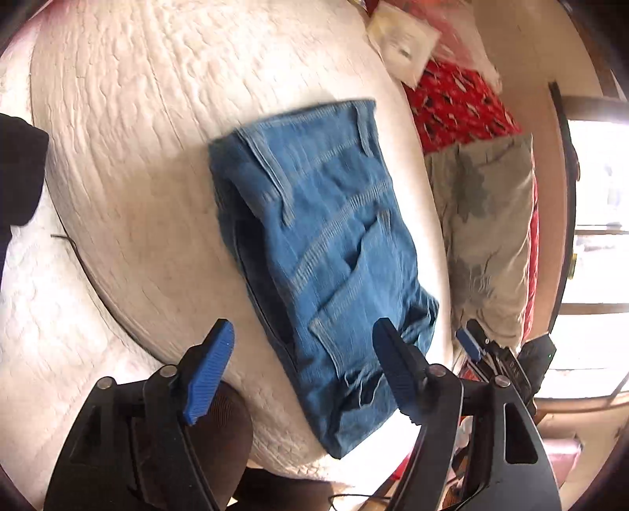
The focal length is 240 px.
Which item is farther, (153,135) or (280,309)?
(280,309)

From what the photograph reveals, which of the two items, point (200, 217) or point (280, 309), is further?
point (280, 309)

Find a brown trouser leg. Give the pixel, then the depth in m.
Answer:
(224, 429), 0.162 m

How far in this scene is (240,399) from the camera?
19.8cm

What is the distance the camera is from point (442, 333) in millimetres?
524

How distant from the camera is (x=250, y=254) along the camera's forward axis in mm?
161

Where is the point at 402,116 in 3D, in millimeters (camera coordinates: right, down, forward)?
(183, -260, 364)

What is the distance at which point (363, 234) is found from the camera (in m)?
0.200

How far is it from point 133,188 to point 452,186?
565 mm

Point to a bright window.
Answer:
[598, 236]

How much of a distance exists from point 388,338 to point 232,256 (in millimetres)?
116

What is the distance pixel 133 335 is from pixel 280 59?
0.266 meters

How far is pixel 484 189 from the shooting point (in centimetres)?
39.7

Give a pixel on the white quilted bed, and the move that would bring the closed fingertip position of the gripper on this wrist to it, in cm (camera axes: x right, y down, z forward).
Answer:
(130,130), offset (-11.1, -11.7, -2.1)

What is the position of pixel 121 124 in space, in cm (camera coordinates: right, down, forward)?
(-11.8, -8.6, 10.6)

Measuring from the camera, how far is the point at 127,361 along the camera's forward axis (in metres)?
0.142

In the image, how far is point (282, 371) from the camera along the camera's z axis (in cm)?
19.9

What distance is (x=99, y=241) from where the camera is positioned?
11.9 centimetres

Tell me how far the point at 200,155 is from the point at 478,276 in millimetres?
649

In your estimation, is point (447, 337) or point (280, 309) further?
point (447, 337)

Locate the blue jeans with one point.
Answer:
(330, 252)
